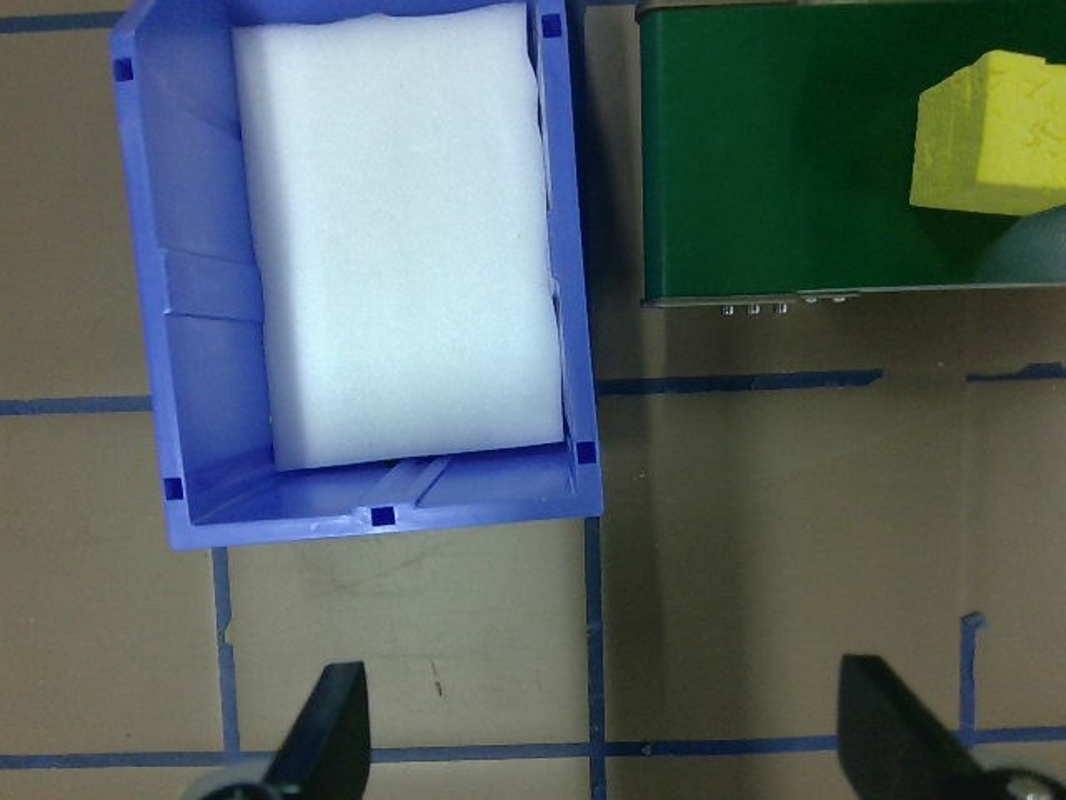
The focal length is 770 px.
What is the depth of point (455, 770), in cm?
51.9
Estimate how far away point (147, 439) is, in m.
0.50
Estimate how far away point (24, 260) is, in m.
0.49
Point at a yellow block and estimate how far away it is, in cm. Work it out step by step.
Position in the image: (990, 142)
Endpoints: (988, 54), (988, 212)
Apparent span = 212 − 54 = 158 px
Real span ≈ 7.7 cm
Depth = focal length × real span / apparent span = 770 × 7.7 / 158 = 37.5 cm
